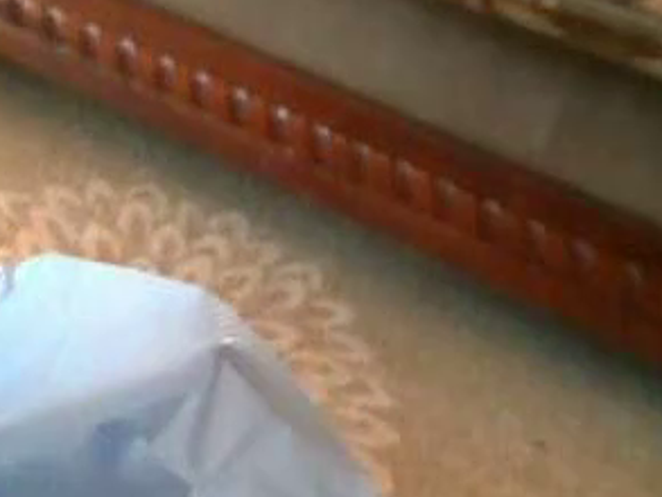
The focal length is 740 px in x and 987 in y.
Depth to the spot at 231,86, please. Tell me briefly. The spot at 231,86 is at a depth of 26.9 inches.
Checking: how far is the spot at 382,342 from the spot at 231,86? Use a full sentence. The distance from the spot at 382,342 to the spot at 231,86 is 9.1 inches.
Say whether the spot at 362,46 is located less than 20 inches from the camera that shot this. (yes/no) no
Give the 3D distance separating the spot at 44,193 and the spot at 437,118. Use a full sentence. In the real scene, the spot at 44,193 and the spot at 437,118 are separated by 15.5 inches, point to point.
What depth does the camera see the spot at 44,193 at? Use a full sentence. From where the picture was taken, the spot at 44,193 is about 28.8 inches away.
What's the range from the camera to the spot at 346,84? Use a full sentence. The z-distance from the camera to the spot at 346,84 is 26.4 inches.
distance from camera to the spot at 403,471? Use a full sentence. The estimated depth of the spot at 403,471 from the camera is 23.5 inches.
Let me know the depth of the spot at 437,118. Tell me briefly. The spot at 437,118 sits 26.0 inches from the camera.
